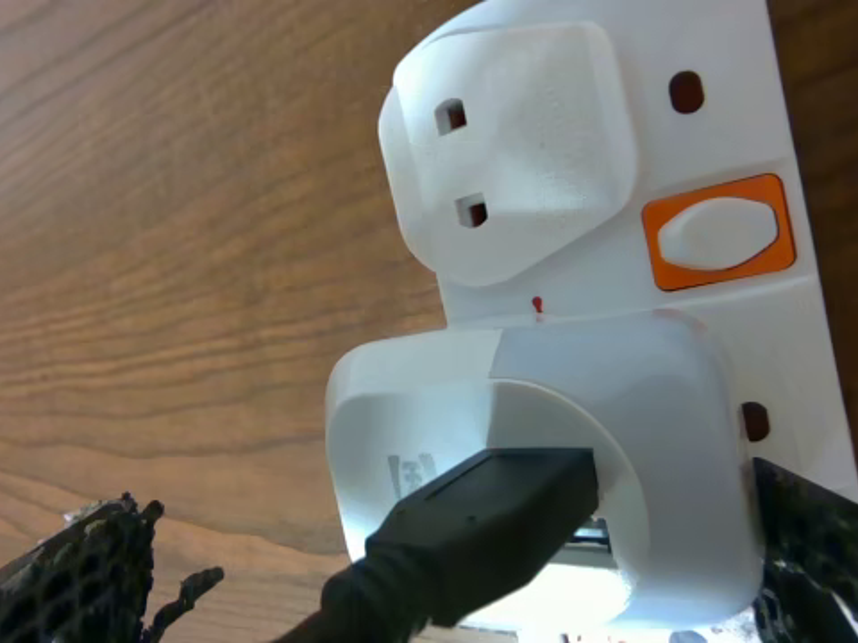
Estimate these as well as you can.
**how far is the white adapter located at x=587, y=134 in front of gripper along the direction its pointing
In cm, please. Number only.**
3.0

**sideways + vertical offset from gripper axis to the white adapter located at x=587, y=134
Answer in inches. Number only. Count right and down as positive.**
1.1, -2.3

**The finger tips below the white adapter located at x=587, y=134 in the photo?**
yes

